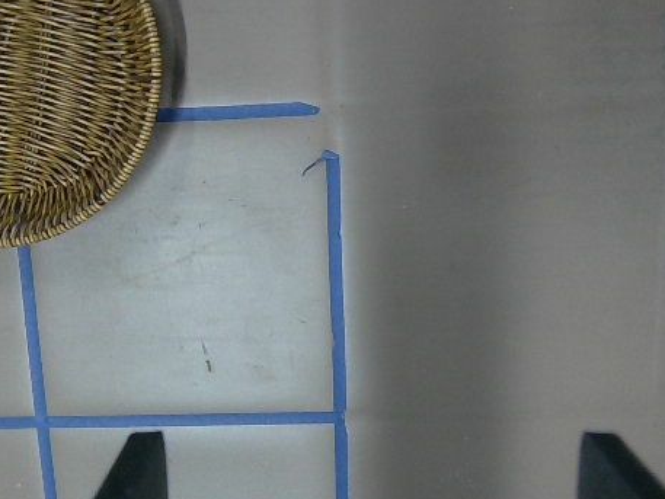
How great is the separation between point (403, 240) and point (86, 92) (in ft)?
0.827

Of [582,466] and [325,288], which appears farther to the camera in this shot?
[325,288]

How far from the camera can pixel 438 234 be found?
0.500 metres

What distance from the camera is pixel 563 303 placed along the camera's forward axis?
50.9 centimetres

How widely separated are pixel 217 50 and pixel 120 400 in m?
0.279

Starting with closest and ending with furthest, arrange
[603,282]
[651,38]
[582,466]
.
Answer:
[582,466] → [651,38] → [603,282]

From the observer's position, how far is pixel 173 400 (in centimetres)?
53.1

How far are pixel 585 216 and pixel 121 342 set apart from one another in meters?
0.359

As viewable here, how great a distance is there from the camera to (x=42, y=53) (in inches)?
18.54

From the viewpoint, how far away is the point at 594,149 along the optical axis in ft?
1.591

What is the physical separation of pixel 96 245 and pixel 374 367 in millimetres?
229

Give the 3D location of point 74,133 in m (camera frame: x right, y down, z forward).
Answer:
(-0.186, -0.084, 0.482)

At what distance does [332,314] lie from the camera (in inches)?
20.25

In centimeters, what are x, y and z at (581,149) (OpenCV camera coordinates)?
(17.6, -7.1, 48.5)

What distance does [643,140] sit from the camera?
483 mm

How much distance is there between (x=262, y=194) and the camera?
496 millimetres

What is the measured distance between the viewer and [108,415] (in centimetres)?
53.4

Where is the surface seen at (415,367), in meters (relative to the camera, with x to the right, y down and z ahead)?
(0.063, 0.089, 0.522)

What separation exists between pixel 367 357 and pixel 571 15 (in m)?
0.284

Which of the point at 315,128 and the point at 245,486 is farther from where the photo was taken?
the point at 245,486

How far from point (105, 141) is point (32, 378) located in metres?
0.199

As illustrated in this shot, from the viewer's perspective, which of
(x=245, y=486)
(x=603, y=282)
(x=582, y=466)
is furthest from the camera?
(x=245, y=486)

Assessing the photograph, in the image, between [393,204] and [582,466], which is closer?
[582,466]
